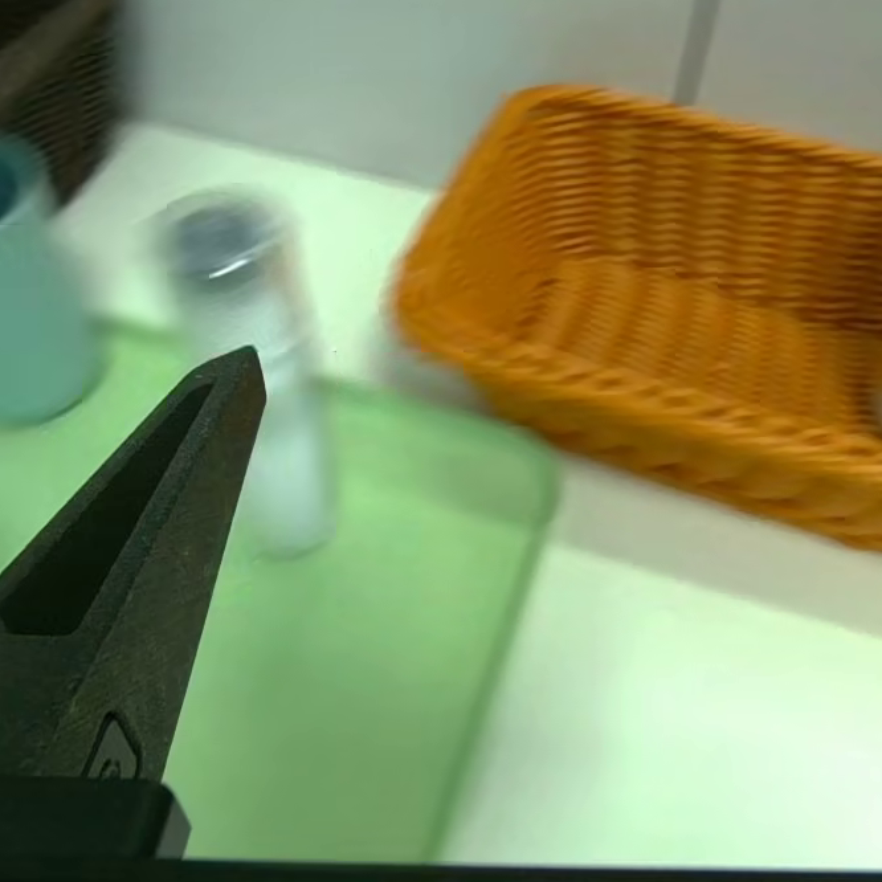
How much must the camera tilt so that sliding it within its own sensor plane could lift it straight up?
52°.

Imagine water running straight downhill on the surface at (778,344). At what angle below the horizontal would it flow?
1°.

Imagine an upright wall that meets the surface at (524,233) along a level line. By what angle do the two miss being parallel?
17°.

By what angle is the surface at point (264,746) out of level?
1°.

